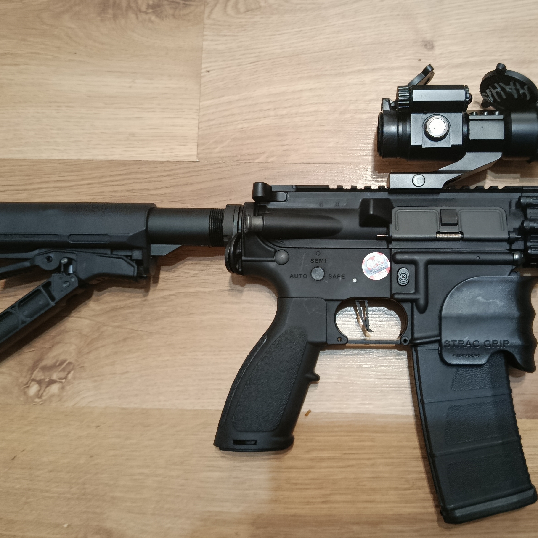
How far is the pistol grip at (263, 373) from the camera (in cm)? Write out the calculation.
Opposite edges: (307, 298), (247, 450)
Physical span ≈ 11.7 cm
Span in the image = √((307 − 247)² + (450 − 298)²) = 163 px
Focal length ≈ 630 px
Distance from the camera = focal length × physical span ÷ span in the image = 630 × 11.7 ÷ 163 = 45.2 cm
